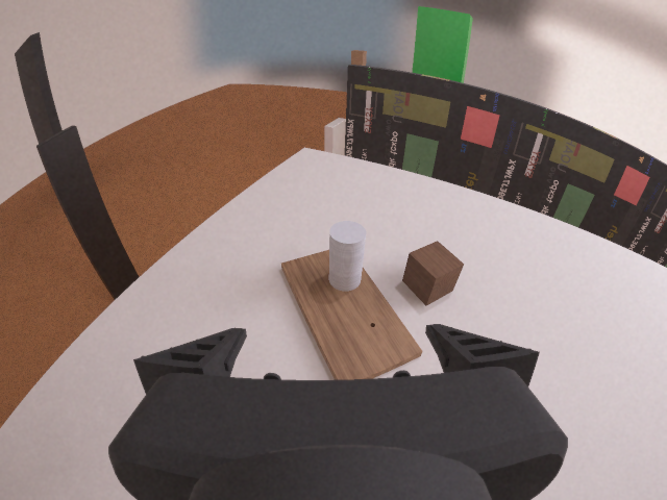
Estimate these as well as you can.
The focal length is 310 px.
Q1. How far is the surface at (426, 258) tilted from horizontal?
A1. 0 deg

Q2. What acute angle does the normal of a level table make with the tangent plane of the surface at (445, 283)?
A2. 0 deg

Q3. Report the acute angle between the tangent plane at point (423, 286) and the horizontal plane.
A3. 90 deg

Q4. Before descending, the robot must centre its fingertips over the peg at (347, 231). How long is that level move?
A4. 13 cm

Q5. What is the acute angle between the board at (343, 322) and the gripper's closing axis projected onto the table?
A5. 67 deg

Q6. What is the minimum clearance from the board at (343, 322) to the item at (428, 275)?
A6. 3 cm

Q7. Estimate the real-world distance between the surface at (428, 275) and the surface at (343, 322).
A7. 9 cm

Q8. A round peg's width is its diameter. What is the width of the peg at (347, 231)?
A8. 3 cm

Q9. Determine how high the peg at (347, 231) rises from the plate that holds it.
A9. 6 cm

